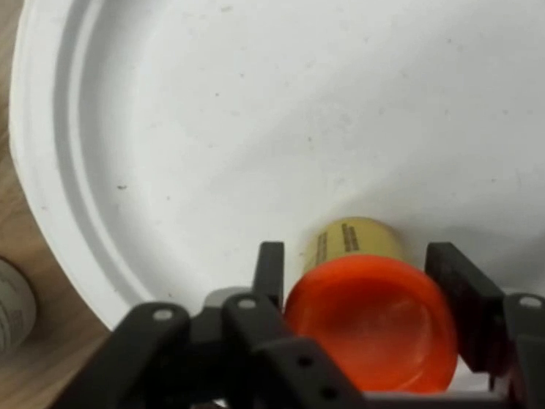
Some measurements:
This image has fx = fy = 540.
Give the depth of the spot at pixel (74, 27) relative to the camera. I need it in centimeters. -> Depth: 16.8 cm.
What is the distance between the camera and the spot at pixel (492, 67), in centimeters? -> Estimated at 16.9 cm.
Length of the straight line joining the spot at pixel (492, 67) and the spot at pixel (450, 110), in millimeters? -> It's about 18 mm.
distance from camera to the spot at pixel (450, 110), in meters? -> The depth is 0.176 m.
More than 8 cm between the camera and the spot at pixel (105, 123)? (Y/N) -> Y
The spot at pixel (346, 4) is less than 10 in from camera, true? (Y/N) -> Y
